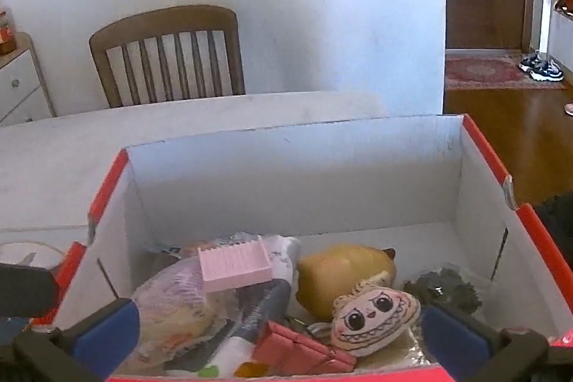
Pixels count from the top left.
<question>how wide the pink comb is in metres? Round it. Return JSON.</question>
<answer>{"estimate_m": 0.04}</answer>
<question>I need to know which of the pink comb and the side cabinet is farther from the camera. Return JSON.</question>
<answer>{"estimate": "side cabinet"}</answer>
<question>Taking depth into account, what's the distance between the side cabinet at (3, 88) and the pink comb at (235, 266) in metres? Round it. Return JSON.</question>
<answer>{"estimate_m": 1.21}</answer>
